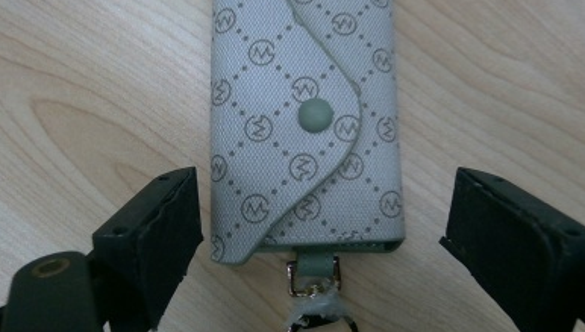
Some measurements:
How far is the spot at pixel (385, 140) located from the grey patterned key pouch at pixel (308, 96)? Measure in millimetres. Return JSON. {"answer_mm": 28}
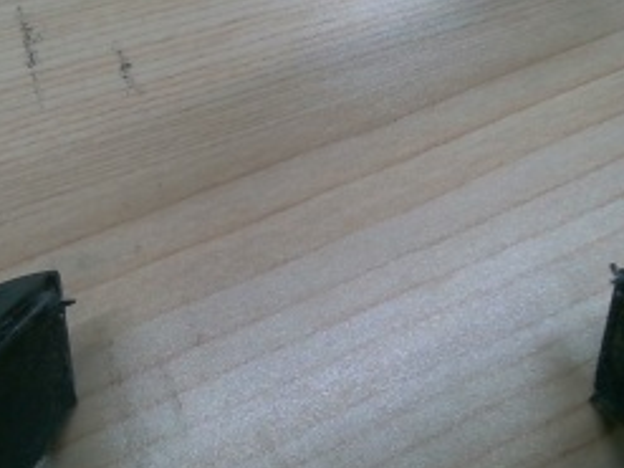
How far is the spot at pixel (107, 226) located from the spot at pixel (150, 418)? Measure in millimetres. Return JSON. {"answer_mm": 41}
